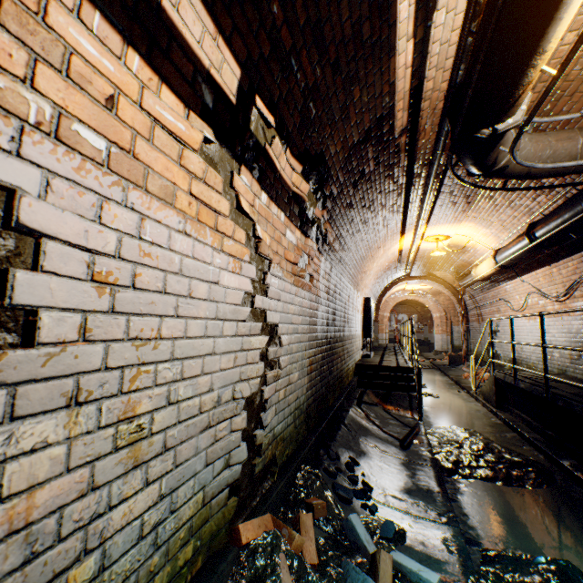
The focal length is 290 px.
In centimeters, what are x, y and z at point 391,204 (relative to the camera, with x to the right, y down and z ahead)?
(205, -178, 598)

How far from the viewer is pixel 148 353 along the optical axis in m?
1.12

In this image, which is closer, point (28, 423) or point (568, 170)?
point (28, 423)

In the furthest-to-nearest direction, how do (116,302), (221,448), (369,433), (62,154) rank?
1. (369,433)
2. (221,448)
3. (116,302)
4. (62,154)

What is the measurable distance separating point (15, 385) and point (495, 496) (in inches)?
181

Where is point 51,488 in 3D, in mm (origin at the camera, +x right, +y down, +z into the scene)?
(-659, 542, 801)

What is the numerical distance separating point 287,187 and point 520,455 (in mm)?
5253

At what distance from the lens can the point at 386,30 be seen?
247 centimetres

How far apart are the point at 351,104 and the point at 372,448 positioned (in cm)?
420

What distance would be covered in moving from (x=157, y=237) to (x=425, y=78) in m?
3.61

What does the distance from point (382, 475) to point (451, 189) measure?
5.35m

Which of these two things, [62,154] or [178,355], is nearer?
[62,154]

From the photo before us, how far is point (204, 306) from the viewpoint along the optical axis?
57.2 inches

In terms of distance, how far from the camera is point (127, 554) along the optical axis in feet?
3.38

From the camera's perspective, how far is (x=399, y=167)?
4.77 meters

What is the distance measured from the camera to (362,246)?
21.3ft

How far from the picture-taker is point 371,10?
7.32ft

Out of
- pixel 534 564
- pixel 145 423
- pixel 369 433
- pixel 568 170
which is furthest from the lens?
pixel 369 433

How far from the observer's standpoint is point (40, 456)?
0.78 m

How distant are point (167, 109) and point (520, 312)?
415 inches

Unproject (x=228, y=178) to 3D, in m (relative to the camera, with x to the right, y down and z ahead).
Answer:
(-0.35, -0.63, 1.61)

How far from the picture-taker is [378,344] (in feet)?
57.3

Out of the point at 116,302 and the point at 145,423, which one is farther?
the point at 145,423
